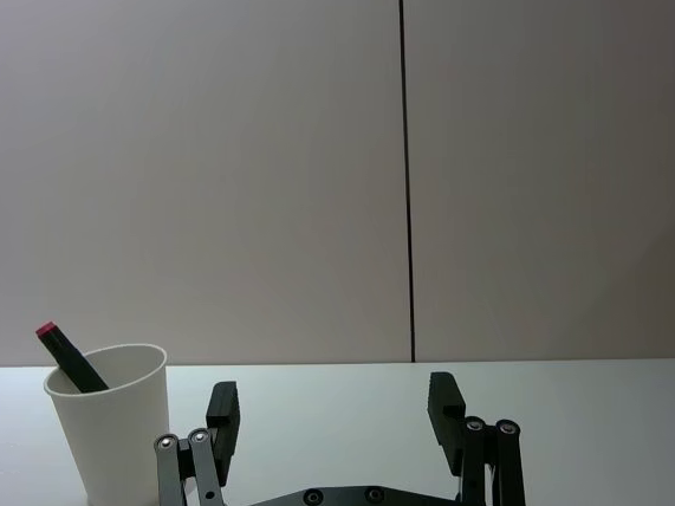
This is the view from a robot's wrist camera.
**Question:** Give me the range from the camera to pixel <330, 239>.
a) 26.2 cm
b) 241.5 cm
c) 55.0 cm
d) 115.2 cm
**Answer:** c)

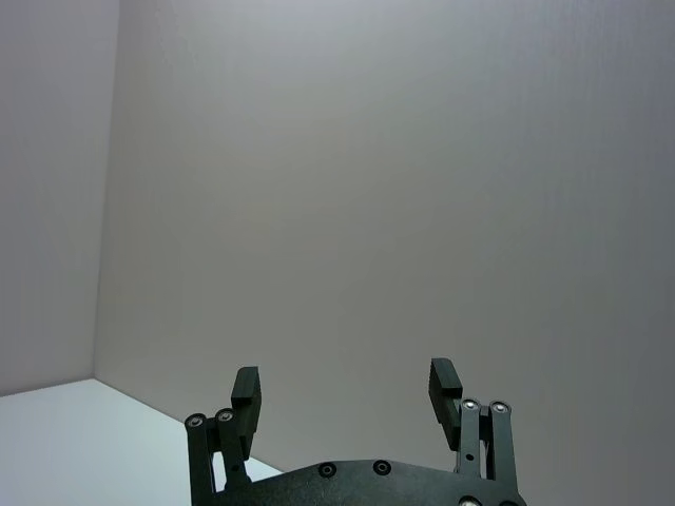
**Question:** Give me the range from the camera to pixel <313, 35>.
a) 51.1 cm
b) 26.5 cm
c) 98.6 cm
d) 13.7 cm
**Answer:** a)

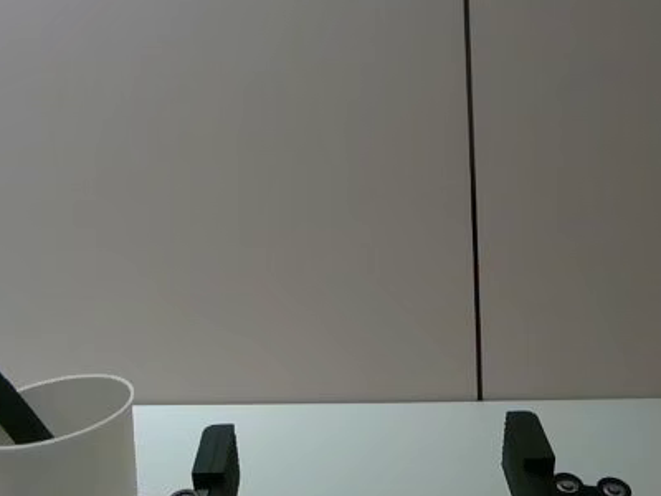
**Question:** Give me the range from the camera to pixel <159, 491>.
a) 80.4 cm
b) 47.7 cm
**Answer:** b)

